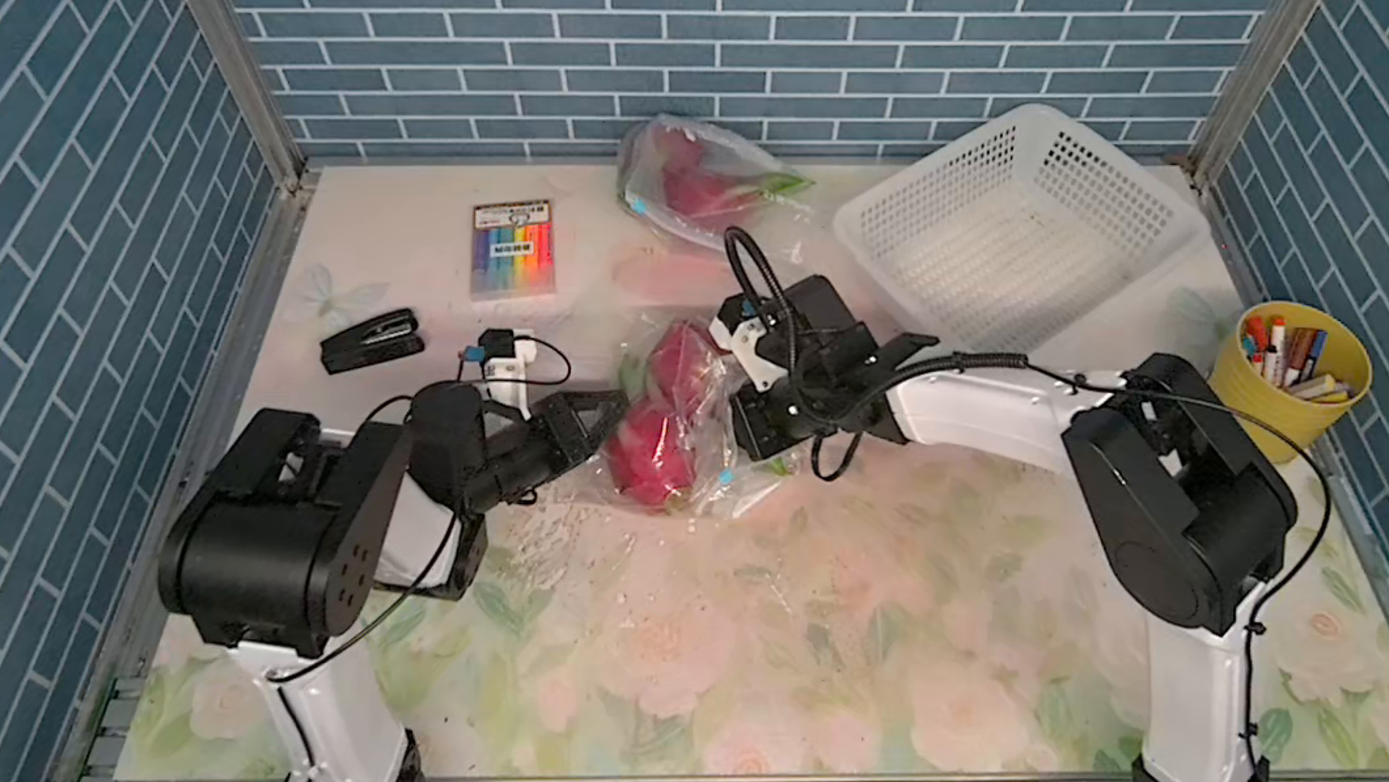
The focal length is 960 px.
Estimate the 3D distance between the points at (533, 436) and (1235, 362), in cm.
64.1
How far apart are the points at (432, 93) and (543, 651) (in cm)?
67.0
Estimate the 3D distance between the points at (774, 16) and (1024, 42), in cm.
29.7
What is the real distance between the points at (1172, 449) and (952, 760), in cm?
38.0
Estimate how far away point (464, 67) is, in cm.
116.0
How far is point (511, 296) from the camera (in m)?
1.106
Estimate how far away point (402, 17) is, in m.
1.103
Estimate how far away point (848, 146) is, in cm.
125.6
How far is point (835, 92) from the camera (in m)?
1.195
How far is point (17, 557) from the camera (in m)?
0.779
